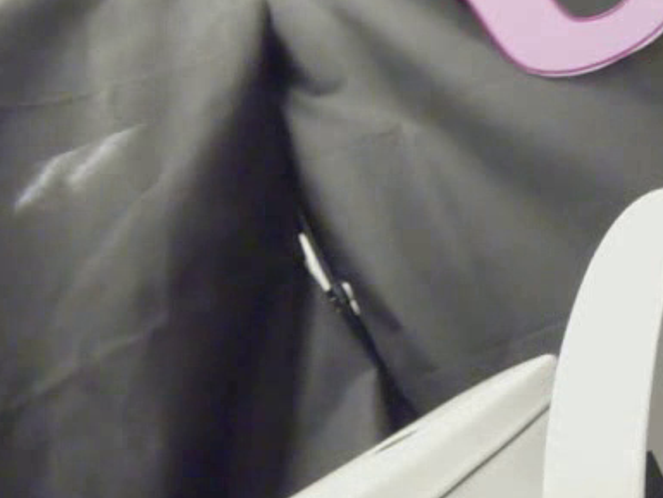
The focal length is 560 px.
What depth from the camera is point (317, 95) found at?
85.2cm

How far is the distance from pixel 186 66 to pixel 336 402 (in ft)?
1.90

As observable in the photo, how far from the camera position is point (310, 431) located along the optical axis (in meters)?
0.66

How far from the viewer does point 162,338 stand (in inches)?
23.66

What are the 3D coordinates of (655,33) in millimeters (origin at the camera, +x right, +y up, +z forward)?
(345, 319, 561)

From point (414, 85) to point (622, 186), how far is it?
0.34m

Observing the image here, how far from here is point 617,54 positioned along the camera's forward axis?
59.5 cm

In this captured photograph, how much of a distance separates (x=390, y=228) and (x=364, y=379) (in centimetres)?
22.9

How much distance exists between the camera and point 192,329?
625 mm

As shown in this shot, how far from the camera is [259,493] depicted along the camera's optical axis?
0.58m

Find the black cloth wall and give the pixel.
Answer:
(62, 274)

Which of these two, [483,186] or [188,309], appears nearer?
[188,309]

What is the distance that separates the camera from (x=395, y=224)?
75.8cm

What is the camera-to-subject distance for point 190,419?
1.882 ft

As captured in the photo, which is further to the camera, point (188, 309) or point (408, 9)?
point (408, 9)

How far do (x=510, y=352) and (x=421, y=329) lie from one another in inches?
4.95

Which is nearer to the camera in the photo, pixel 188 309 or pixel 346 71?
pixel 188 309

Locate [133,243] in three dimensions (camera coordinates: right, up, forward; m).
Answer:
(-0.237, 0.017, 0.630)
